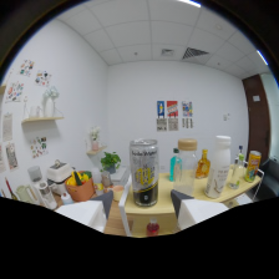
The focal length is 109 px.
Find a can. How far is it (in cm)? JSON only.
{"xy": [143, 172], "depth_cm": 18.6}
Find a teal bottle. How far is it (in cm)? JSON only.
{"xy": [176, 164], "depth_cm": 20.2}
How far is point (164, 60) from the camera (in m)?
1.74
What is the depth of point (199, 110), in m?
1.83
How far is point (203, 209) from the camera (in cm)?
6.4
